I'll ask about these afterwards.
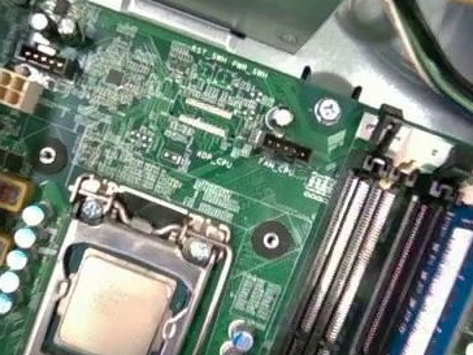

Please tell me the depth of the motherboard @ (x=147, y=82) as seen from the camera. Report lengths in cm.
16.1 centimetres
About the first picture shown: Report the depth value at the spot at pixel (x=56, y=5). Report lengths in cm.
15.7 centimetres
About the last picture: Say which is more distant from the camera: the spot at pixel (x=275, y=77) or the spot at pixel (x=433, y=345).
the spot at pixel (x=275, y=77)
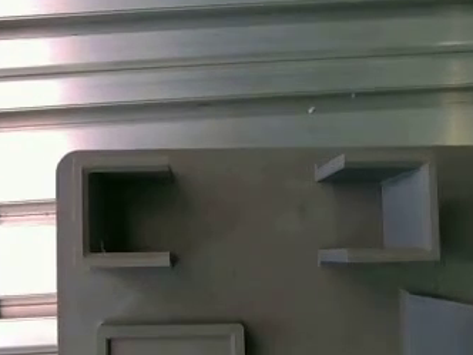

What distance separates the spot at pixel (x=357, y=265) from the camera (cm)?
23.7 centimetres
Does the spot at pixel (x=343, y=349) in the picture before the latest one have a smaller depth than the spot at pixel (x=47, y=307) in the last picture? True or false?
true
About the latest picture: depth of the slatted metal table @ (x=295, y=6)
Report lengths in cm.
25.5 centimetres
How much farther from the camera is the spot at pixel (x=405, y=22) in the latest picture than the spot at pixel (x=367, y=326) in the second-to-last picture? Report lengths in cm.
10.0 centimetres
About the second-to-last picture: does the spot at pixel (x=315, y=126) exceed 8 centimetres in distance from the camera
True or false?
true
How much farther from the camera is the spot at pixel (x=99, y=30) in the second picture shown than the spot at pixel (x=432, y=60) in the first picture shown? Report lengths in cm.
8.8 centimetres
